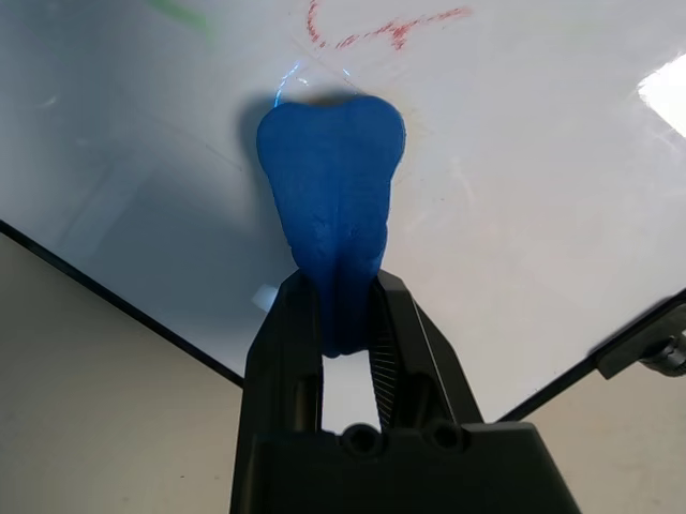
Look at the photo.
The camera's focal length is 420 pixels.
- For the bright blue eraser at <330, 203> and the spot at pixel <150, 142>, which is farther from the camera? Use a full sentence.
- When the bright blue eraser at <330, 203> and the spot at pixel <150, 142> are compared by camera distance, the farther is the spot at pixel <150, 142>.
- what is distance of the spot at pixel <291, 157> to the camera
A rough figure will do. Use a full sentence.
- The spot at pixel <291, 157> is at a depth of 113 millimeters.
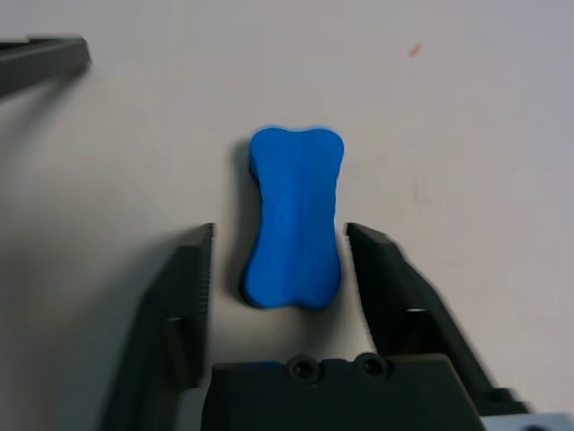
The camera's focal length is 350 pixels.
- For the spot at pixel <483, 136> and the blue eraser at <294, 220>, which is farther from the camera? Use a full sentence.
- When the spot at pixel <483, 136> and the blue eraser at <294, 220> are compared by camera distance, the farther is the spot at pixel <483, 136>.
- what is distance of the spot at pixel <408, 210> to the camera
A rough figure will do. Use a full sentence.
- The spot at pixel <408, 210> is at a depth of 164 millimeters.
